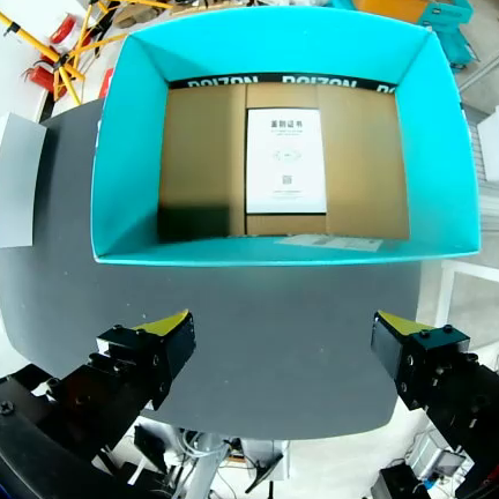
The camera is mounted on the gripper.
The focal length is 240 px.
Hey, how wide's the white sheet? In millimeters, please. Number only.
113
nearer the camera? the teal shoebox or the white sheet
teal shoebox
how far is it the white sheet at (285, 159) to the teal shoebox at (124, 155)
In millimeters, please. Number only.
223
